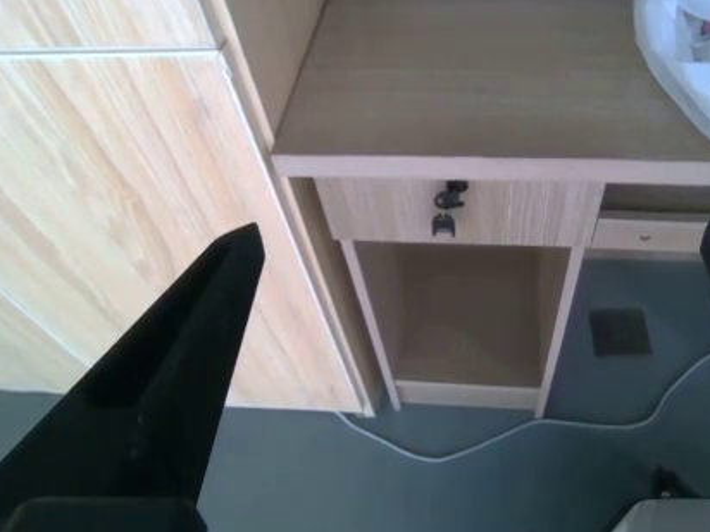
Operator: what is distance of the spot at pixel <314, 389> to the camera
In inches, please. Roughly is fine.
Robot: Roughly 38 in
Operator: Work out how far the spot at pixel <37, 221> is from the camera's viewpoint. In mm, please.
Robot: Roughly 695 mm
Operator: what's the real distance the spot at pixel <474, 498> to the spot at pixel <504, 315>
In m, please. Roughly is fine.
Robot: Roughly 0.34 m
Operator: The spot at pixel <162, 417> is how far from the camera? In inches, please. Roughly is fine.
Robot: Roughly 4 in
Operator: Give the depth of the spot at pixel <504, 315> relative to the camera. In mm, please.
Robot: Roughly 1061 mm
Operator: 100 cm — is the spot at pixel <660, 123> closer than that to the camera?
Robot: Yes
